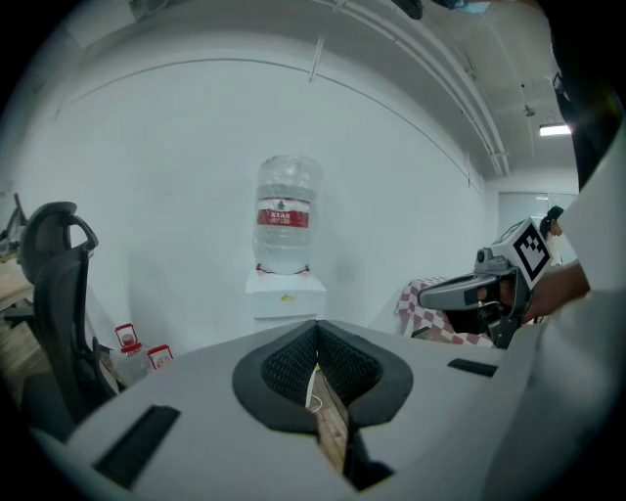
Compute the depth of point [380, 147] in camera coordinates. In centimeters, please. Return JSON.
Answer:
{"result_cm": 85}
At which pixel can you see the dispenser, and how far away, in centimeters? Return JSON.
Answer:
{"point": [287, 293], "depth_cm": 48}
